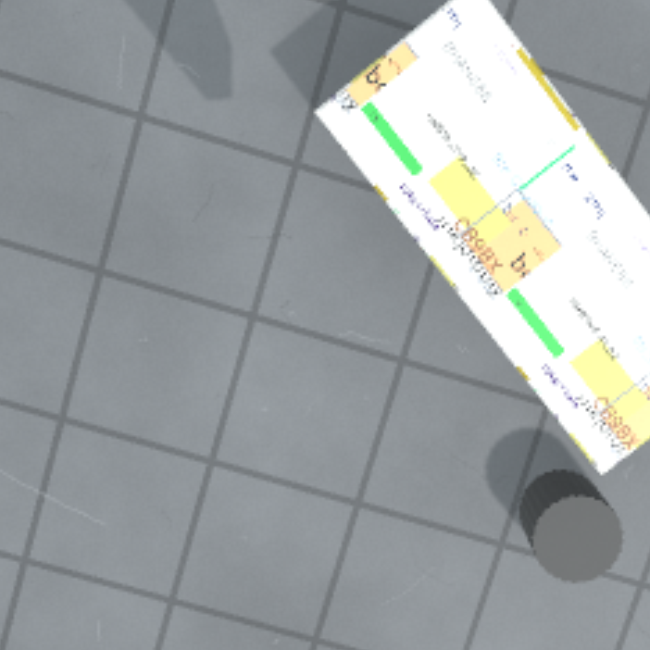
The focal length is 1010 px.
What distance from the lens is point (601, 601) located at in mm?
262

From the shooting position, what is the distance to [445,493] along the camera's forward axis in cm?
26.0

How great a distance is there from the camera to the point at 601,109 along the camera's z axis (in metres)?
0.246

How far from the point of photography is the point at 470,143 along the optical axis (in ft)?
0.726

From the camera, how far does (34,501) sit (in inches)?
10.43

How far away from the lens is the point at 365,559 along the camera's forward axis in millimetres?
263

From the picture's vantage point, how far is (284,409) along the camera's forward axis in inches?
10.19

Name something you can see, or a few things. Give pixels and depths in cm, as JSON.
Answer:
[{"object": "cap", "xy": [570, 526], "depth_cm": 23.6}, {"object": "box", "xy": [534, 229], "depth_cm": 22.3}]

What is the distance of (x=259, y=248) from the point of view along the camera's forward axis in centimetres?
25.4
